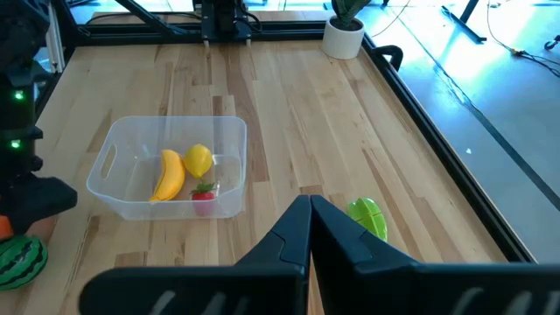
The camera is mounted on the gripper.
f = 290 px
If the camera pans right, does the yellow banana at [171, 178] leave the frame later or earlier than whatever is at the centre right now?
earlier

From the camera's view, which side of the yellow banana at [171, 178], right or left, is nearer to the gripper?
right

